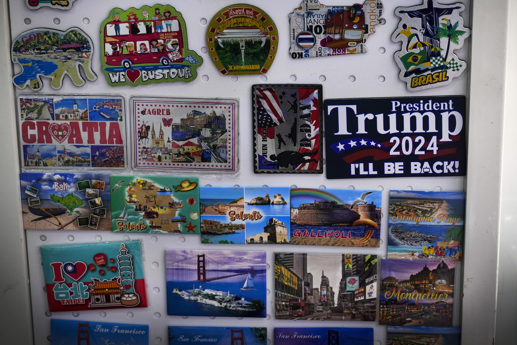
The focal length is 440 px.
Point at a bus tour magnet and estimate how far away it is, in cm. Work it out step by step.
Pixel: (147, 47)
Endpoints: (100, 37), (201, 58)
Span in pixels = √((201 − 100)² + (58 − 37)²) = 103 px
Actual span ≈ 8.5 cm
Distance from the camera = focal length × actual span ÷ span in pixels = 440 × 8.5 ÷ 103 = 36.3 cm
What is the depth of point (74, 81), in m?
0.37
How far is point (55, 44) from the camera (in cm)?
36.8
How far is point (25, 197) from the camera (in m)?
0.39
